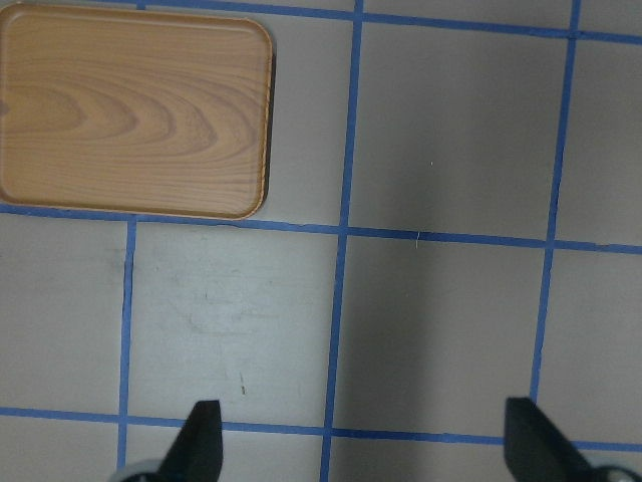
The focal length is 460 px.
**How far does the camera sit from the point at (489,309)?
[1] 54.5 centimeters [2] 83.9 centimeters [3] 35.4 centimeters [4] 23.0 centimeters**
1

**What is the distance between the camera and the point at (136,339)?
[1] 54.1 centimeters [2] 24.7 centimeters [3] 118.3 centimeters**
1

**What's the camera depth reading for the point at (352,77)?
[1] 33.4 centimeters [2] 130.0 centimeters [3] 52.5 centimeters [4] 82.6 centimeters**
3

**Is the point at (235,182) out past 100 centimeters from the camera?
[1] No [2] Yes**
1

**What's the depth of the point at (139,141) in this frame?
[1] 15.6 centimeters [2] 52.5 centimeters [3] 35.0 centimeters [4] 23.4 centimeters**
2

